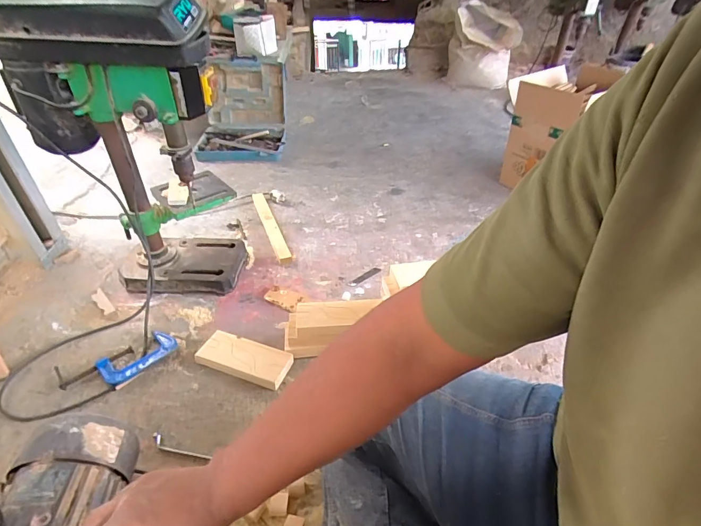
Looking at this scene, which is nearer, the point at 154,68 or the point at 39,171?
the point at 154,68

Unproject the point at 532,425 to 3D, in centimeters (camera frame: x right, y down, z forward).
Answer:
(20.2, 18.0, 44.6)

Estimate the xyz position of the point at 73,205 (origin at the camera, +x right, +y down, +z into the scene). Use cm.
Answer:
(-88.6, -18.5, 128.3)

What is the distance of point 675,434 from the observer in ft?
0.650

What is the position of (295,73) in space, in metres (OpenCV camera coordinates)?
(-0.304, -1.050, 2.222)

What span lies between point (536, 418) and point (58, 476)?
0.565 meters

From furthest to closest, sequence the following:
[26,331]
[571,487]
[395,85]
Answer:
1. [395,85]
2. [26,331]
3. [571,487]

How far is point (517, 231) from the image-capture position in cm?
26.7

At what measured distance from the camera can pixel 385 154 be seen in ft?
4.913

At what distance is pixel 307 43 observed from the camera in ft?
7.714

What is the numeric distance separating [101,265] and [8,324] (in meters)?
0.238

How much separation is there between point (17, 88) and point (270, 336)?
65.3 centimetres

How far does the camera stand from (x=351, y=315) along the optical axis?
2.628 feet

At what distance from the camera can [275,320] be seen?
2.942ft

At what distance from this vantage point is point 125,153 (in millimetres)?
795

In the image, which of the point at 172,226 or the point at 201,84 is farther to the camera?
the point at 172,226

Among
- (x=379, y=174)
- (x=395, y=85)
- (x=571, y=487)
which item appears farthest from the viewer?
(x=395, y=85)

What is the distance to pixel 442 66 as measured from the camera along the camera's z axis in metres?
1.936

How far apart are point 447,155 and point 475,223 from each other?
0.405 meters

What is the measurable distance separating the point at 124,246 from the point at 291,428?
0.935m

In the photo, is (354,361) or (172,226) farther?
(172,226)

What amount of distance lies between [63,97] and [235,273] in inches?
18.98

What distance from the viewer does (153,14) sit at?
64.9 cm
